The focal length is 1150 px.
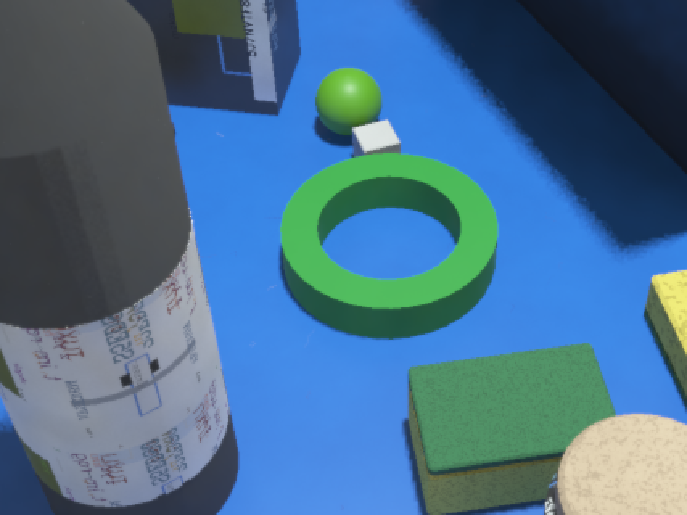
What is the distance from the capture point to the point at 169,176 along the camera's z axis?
390 millimetres

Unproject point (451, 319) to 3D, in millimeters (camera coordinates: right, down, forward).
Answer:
(55, 32, 585)

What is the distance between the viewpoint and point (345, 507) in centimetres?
51.8

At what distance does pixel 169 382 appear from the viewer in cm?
43.9

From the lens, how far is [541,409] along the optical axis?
501 millimetres

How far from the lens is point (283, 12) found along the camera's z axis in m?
0.69

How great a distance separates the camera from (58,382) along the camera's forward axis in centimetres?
41.7

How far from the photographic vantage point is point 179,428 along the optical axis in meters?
0.46

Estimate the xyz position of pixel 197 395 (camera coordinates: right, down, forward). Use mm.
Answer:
(-58, 55, 460)

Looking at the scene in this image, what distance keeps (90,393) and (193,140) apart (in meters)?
0.30

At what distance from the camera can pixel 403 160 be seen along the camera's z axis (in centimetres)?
63.9

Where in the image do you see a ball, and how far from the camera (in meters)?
[348,100], 0.663 meters
